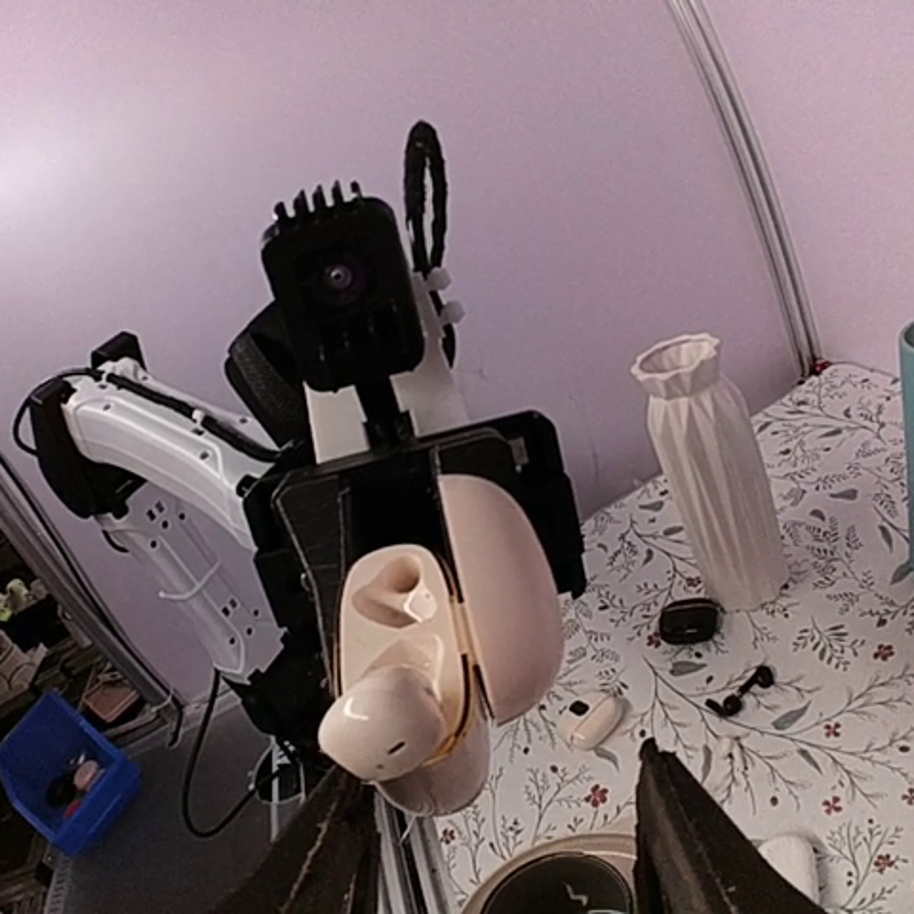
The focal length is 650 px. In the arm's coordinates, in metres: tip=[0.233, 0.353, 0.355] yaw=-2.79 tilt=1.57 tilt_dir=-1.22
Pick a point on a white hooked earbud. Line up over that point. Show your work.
White hooked earbud: pixel (385, 728)
Going straight down, the gripper lands at: (503, 786)
Offset right in the picture ≈ -0.005 m
Offset up in the picture ≈ -0.006 m, ignoring height (the point only appears above the landing spot because of the viewpoint)
Picture right, in the arm's axes = (cos(yaw), sin(yaw)) = (cos(-2.79), sin(-2.79)) = (-0.939, -0.344)
Picture up, in the arm's axes = (-sin(yaw), cos(yaw)) = (0.344, -0.939)
Move = offset right × picture right + offset up × picture up = -0.005 × (-0.939, -0.344) + (-0.006) × (0.344, -0.939) = (0.003, 0.007) m
Target = tip + move = (0.233, 0.353) + (0.003, 0.007) = (0.236, 0.360) m
Distance to move = √(0.003² + 0.007²) = 0.008 m
Already lined up (within 0.02 m)? 0.008 < 0.02, so yes
